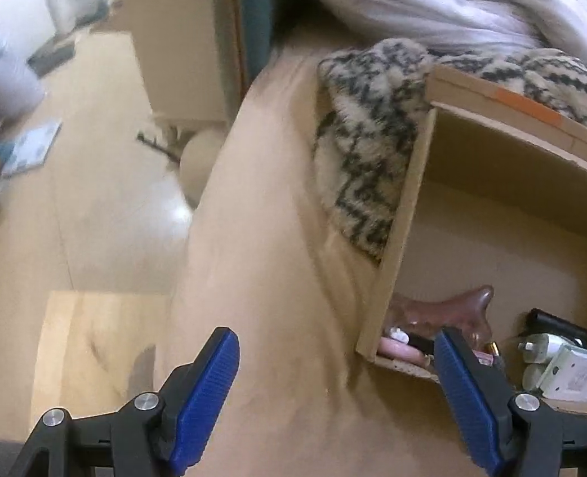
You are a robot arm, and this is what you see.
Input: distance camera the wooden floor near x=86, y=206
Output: Roughly 96.5 cm from the viewpoint.
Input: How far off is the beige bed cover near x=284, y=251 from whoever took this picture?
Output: It's about 32.6 cm away.
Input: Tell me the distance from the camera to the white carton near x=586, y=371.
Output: 19.4 cm.
